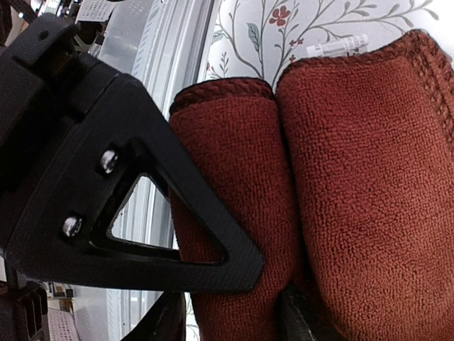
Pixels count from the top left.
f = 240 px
Which direction, left or right, aligns the end effector with the dark red terry towel at x=367, y=118?
(A) left (B) right
(B)
Along the line the hand is pointing, how far ahead of the fingertips does the dark red terry towel at x=367, y=118 lie?
0.9 centimeters
up or down in the picture so the gripper points at the dark red terry towel at x=367, y=118
(A) down (B) up
(B)
